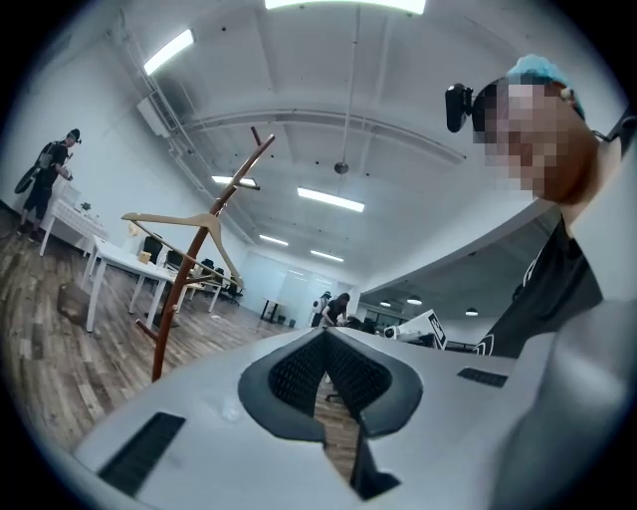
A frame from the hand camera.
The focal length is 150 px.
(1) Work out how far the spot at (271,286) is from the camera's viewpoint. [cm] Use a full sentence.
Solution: Measured from the camera, the spot at (271,286) is 540.4 centimeters away.
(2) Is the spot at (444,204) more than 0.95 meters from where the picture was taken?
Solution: yes
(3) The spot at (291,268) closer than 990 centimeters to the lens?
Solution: yes
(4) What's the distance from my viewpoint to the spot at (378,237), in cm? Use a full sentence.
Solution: The spot at (378,237) has a depth from the camera of 441.8 centimeters.
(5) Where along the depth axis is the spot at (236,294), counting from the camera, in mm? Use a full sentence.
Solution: The camera sees the spot at (236,294) at a depth of 5186 millimeters.
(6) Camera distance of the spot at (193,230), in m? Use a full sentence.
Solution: The spot at (193,230) lies at roughly 3.607 meters from the camera.
